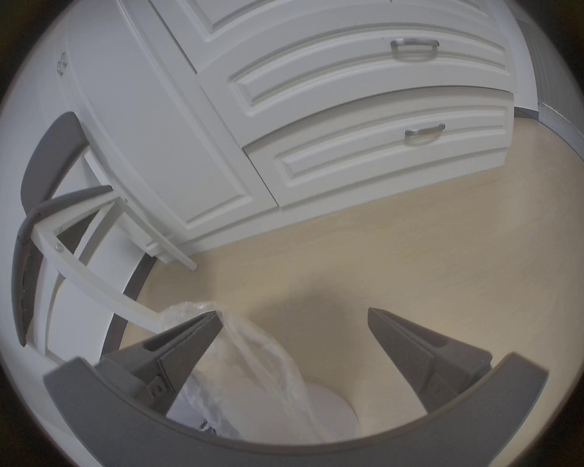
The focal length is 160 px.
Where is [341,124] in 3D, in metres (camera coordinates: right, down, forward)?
(0.098, -0.218, 0.267)

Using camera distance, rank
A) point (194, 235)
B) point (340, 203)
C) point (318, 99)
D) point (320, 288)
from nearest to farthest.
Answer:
point (318, 99) < point (320, 288) < point (340, 203) < point (194, 235)

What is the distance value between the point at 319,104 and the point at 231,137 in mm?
191

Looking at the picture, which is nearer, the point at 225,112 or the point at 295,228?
the point at 225,112

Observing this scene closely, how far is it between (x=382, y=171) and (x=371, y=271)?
0.237 metres

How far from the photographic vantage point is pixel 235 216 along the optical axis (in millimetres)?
459

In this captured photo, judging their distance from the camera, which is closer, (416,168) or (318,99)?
(318,99)

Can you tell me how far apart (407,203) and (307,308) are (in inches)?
13.98

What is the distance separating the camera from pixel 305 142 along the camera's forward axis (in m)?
0.300

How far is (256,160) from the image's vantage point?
0.331 metres

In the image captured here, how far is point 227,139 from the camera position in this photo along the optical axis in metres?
0.294

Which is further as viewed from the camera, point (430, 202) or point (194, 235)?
point (194, 235)

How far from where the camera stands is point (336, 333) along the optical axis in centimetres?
24.1

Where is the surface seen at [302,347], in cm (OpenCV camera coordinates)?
(1.9, 20.5, 24.8)

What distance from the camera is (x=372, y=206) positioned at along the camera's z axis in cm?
39.5

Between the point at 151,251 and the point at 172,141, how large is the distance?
2.068 ft

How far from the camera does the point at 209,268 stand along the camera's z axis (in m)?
0.529

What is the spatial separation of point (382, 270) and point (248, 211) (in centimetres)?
37.0

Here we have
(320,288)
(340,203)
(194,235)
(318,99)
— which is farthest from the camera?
(194,235)

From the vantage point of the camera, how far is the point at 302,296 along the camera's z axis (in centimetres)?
31.9

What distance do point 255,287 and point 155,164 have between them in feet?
1.436

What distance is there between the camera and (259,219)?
1.563 ft

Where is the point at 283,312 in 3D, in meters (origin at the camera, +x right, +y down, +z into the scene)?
(-0.019, 0.166, 0.312)
